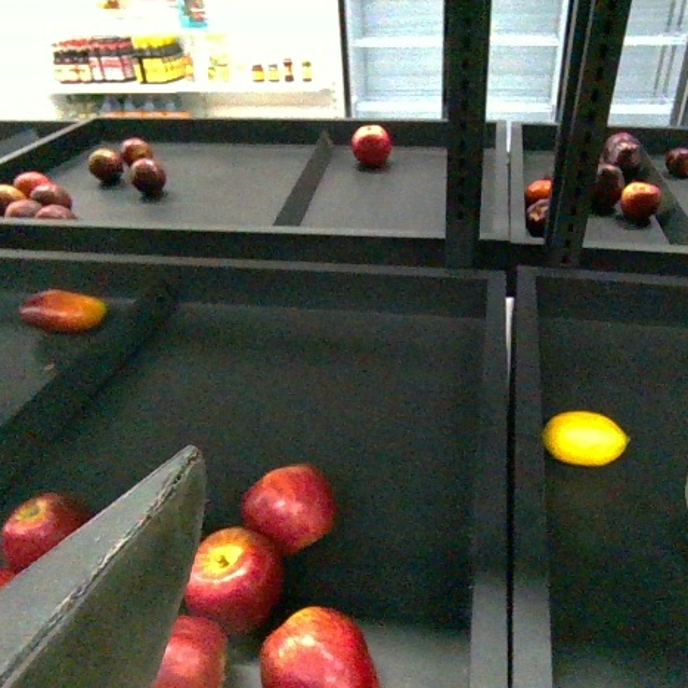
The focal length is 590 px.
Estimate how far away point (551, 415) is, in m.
0.696
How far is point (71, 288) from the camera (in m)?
0.962
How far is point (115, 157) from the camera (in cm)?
146.0
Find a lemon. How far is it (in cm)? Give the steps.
Pixel: (582, 437)
Edges: (585, 411), (585, 465)
Apparent size = 465 - 411 = 54 px
Actual size ≈ 6.0 cm
Distance from the camera = focal length × actual size / apparent size = 590 × 6.0 / 54 = 65.6 cm
